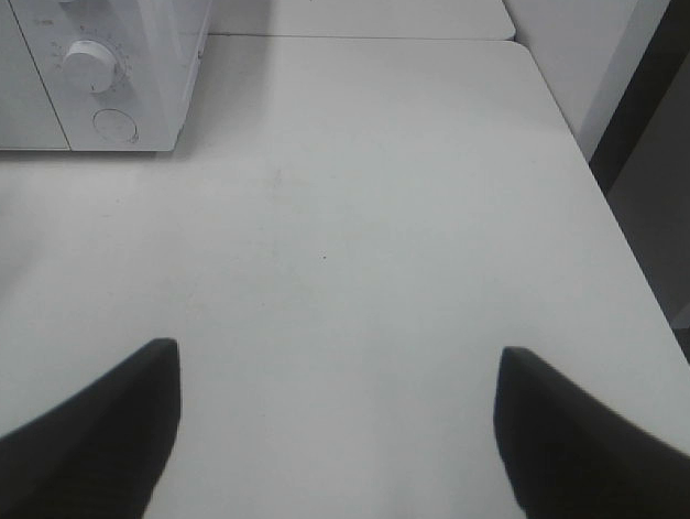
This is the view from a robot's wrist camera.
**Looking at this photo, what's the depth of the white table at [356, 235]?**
46.2 cm.

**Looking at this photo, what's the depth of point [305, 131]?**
55.0 cm.

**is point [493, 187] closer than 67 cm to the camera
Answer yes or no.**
Yes.

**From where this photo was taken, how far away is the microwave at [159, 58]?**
44.0 cm.

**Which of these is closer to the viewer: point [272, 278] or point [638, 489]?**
Point [638, 489].

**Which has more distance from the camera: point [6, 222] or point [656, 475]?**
Point [6, 222].

